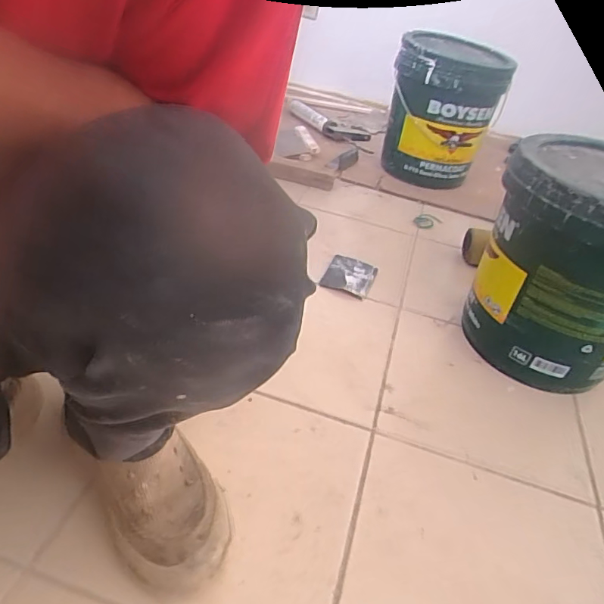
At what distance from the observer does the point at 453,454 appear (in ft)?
2.168

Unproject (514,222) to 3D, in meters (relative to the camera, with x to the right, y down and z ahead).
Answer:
(0.340, -0.128, 0.759)

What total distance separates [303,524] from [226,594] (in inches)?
4.34

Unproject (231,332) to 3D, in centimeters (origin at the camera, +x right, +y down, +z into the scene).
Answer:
(-2.5, 1.1, 16.9)

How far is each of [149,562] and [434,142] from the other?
136.9cm

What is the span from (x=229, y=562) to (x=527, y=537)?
0.349 meters

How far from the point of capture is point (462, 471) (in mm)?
638

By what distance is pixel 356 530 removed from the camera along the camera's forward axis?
54.9 centimetres

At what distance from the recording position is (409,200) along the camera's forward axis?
1415mm

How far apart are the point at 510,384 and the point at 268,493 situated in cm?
49.7

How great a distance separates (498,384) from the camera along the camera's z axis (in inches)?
32.44

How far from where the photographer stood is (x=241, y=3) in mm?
236

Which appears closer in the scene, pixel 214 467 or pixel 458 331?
pixel 214 467

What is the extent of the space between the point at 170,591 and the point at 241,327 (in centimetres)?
40.7

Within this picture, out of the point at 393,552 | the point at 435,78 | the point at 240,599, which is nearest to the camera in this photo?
the point at 240,599

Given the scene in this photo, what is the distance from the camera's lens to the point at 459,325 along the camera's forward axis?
930mm

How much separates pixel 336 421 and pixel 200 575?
0.922 feet

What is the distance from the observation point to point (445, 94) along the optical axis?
53.15 inches

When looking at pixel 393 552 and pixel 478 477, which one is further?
pixel 478 477

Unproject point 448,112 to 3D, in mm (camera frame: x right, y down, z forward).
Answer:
(426, -551, 1376)

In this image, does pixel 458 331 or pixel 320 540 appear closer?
pixel 320 540

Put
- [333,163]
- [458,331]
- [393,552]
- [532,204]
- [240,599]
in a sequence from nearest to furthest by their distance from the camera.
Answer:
[240,599] < [393,552] < [532,204] < [458,331] < [333,163]

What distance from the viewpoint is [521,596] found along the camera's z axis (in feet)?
1.648
